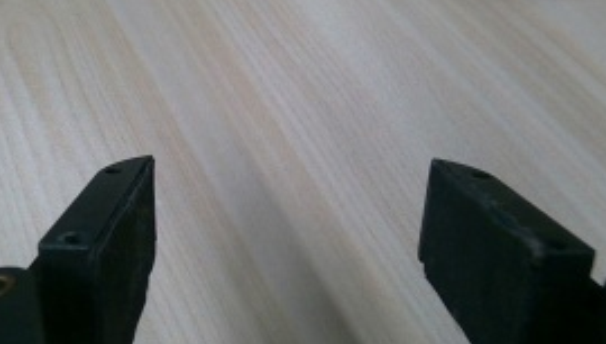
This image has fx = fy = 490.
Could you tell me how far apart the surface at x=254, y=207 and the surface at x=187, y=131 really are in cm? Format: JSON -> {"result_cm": 3.4}
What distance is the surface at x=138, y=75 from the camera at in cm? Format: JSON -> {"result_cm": 16.3}
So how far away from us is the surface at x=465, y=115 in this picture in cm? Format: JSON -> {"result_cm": 15.8}
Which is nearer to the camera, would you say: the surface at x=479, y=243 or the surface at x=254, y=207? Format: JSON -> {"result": "surface at x=479, y=243"}
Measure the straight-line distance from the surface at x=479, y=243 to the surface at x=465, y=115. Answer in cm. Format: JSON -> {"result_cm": 8.2}
